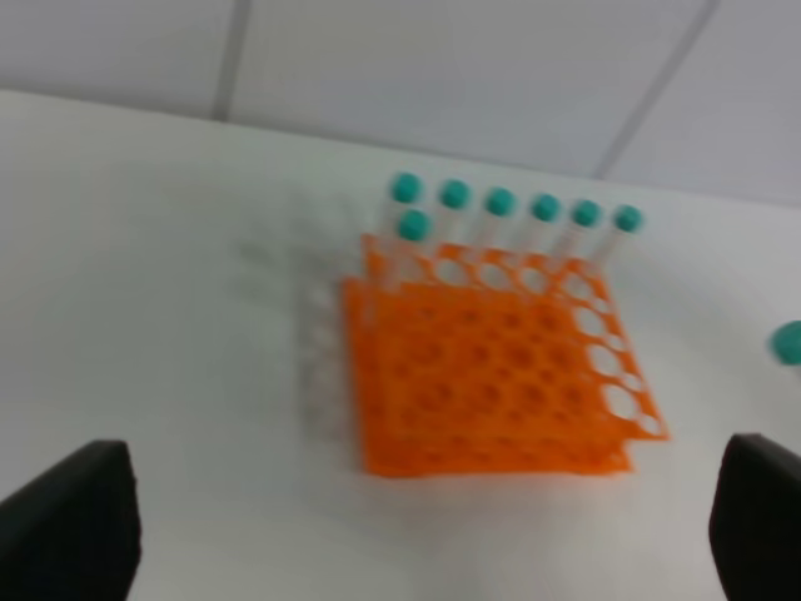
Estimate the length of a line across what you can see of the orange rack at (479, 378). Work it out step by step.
True span ≈ 16.4 cm
Opposite edges: (504, 251), (506, 470)
Apparent span = √((506 - 504)² + (470 - 251)²) = 219 px
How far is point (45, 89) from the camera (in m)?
0.602
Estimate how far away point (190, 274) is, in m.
0.534
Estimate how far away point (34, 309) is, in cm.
47.2
